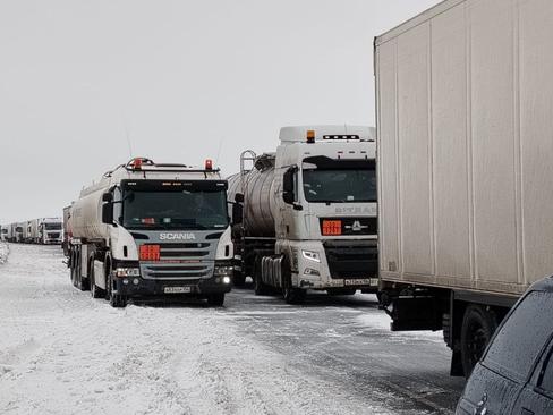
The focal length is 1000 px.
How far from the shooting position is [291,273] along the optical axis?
21828mm

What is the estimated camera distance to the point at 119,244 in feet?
70.5

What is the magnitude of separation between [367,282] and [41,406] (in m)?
12.8

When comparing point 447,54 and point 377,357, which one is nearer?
point 447,54

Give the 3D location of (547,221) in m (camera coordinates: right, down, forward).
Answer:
(2.03, 0.11, 7.47)

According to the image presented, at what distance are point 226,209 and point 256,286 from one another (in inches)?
180

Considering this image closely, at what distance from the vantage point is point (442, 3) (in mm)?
9397

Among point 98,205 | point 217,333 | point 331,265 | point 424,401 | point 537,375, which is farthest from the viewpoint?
point 98,205

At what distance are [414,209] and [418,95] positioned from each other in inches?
45.0

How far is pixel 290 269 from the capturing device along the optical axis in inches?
861

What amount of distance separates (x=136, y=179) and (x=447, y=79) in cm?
1325

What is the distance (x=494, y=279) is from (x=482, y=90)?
5.36ft

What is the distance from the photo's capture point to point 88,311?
20.6 metres

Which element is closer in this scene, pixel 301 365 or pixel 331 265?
pixel 301 365

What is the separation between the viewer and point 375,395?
9499 millimetres

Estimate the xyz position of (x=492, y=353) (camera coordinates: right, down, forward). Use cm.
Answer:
(99, 67, 457)

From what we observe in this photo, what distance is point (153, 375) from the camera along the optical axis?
420 inches

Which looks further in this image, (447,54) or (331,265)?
(331,265)

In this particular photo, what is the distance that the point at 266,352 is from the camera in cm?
1325

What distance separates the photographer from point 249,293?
27.8m

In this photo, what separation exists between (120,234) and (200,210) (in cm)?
178

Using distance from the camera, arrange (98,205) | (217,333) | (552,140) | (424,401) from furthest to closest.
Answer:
(98,205) > (217,333) > (424,401) > (552,140)

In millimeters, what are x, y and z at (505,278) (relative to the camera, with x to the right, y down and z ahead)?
(1847, 570, 8029)
